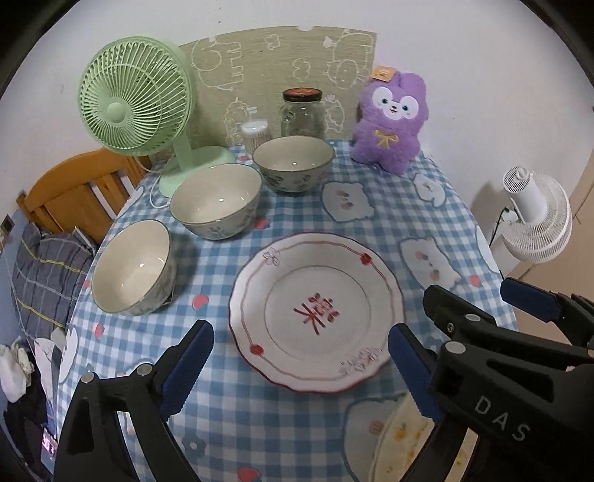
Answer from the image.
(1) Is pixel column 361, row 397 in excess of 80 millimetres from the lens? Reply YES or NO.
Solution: YES.
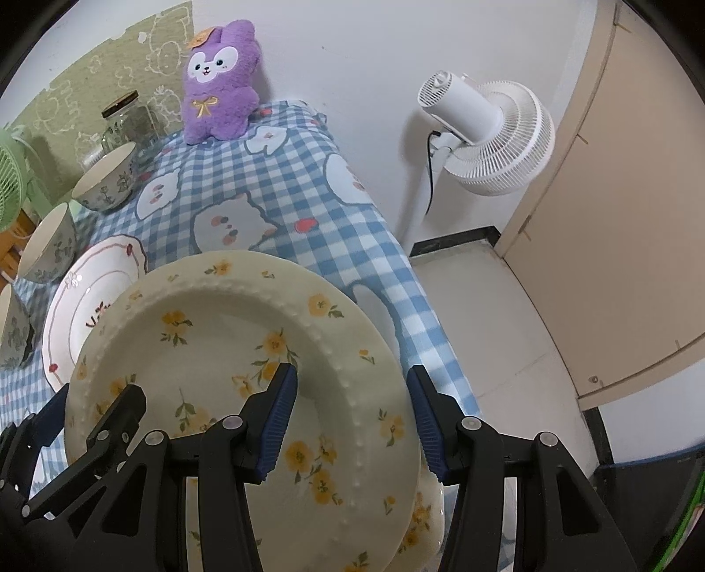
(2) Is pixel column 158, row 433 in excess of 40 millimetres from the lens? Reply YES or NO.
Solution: YES.
